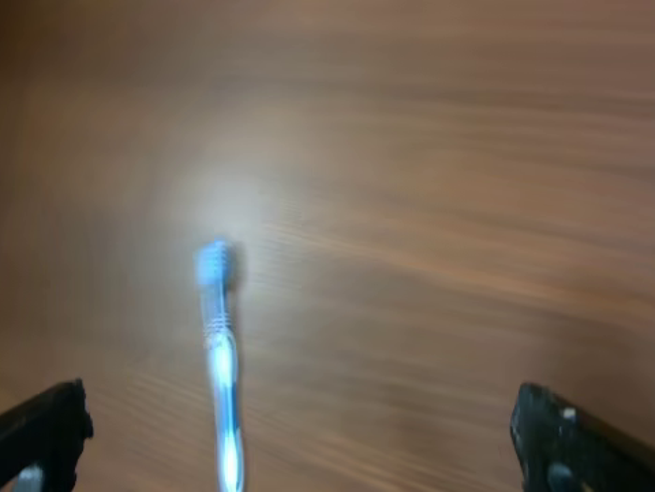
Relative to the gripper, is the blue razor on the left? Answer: yes
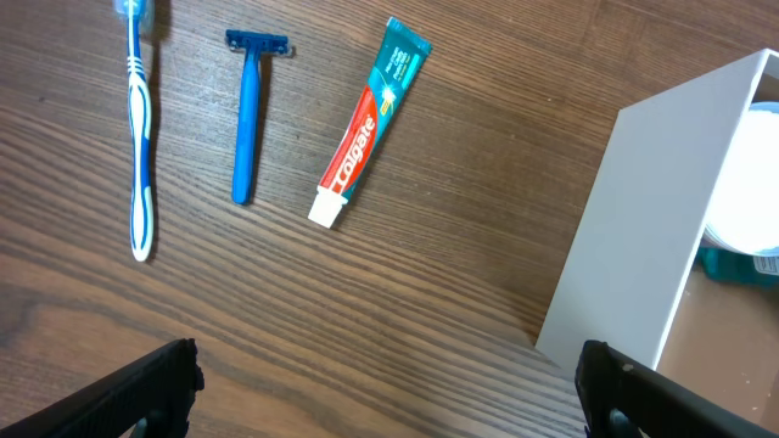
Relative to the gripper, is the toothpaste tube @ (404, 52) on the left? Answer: no
